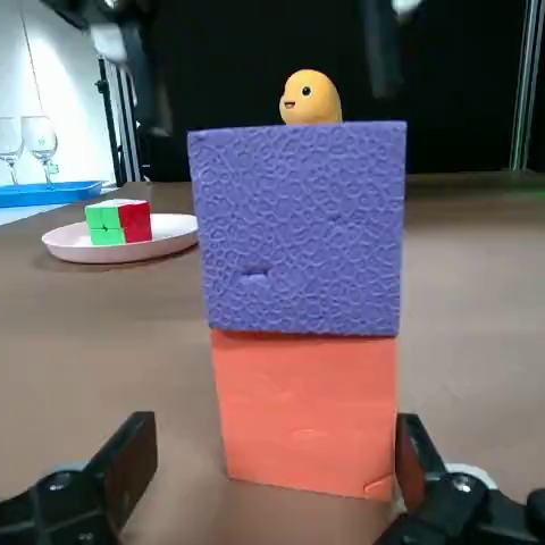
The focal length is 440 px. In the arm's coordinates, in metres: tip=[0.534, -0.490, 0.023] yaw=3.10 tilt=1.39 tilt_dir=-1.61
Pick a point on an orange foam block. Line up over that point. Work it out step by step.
Orange foam block: at (307, 416)
Spot straight below the gripper: (278, 421)
Error right in the picture ≈ 0.010 m
Error up in the picture ≈ -0.005 m
Picture right, in the arm's axes = (cos(yaw), sin(yaw)) = (cos(3.10), sin(3.10)) = (-0.999, 0.042)
Picture up, in the arm's axes = (-sin(yaw), cos(yaw)) = (-0.042, -0.999)
Move = error right · picture right + error up · picture up = 0.010 · (-0.999, 0.042) + (-0.005) · (-0.042, -0.999) = (-0.010, 0.005) m
Goal = tip + move = (0.534, -0.490) + (-0.010, 0.005) = (0.524, -0.485) m
Distance to move = √((-0.010)² + 0.005²) = 0.011 m
Lined up before moving (within 0.02 m)? 0.011 < 0.02, so yes
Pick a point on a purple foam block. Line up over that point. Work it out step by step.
Purple foam block: at (296, 227)
Spot straight below the gripper: (278, 421)
Error right in the picture ≈ 0.010 m
Error up in the picture ≈ -0.009 m, after correcting for the viewing angle (in raw pixels, the point is above the landing spot)
Picture right, in the arm's axes = (cos(yaw), sin(yaw)) = (cos(3.10), sin(3.10)) = (-0.999, 0.042)
Picture up, in the arm's axes = (-sin(yaw), cos(yaw)) = (-0.042, -0.999)
Move = error right · picture right + error up · picture up = 0.010 · (-0.999, 0.042) + (-0.009) · (-0.042, -0.999) = (-0.010, 0.009) m
Goal = tip + move = (0.534, -0.490) + (-0.010, 0.009) = (0.524, -0.481) m
Distance to move = √((-0.010)² + 0.009²) = 0.013 m
Lined up before moving (within 0.02 m)? 0.013 < 0.02, so yes
